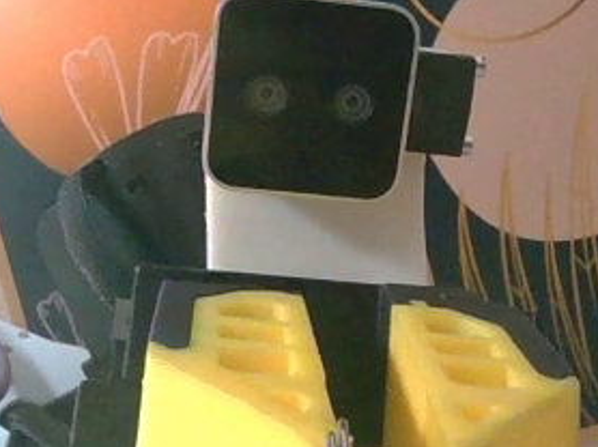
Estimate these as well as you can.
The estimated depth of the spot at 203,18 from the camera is 73 centimetres.
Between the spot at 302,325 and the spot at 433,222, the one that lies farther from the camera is the spot at 433,222.
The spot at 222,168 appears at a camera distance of 18 centimetres.
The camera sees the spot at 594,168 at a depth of 74 centimetres.
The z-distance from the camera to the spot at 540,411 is 12 centimetres.
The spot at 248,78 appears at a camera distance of 17 centimetres.
